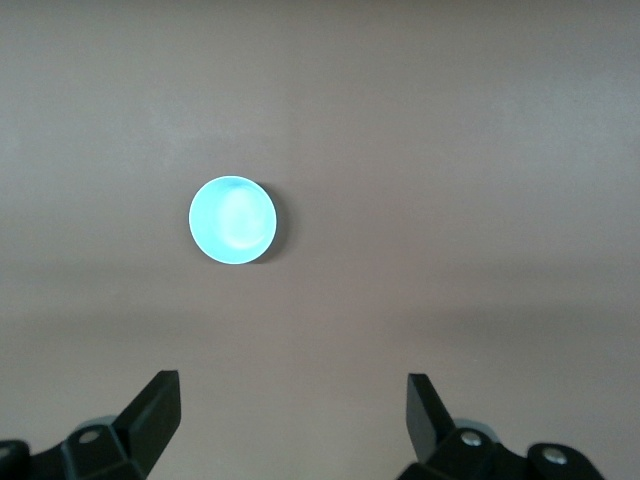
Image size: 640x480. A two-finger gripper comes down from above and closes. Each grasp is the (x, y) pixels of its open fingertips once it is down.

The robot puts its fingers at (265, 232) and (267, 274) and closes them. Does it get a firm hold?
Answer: No

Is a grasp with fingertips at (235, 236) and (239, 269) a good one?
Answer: Yes

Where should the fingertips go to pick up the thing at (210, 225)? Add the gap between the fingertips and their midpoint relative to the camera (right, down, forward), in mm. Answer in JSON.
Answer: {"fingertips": [[224, 171], [231, 197]], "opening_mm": 37, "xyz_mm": [-132, -80, 540]}

